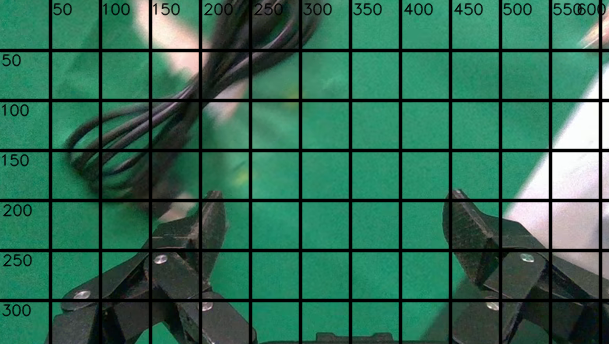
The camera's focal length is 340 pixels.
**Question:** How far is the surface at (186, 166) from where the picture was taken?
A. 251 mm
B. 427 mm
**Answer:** A. 251 mm

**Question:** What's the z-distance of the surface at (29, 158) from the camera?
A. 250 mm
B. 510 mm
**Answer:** A. 250 mm

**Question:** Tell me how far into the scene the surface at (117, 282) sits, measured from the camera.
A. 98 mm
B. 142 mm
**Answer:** A. 98 mm

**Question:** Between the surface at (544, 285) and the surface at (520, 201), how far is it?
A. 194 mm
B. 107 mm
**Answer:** A. 194 mm

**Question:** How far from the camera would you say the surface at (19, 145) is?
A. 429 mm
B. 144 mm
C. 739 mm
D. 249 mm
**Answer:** D. 249 mm

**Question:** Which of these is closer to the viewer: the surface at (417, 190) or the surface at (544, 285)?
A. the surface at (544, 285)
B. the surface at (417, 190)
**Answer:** A. the surface at (544, 285)

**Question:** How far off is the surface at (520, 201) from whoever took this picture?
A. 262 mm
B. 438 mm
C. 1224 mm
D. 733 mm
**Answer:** A. 262 mm

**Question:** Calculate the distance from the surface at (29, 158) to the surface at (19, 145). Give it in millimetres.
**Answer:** 11 mm.

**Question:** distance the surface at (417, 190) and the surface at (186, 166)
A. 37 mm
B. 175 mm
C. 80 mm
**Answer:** B. 175 mm

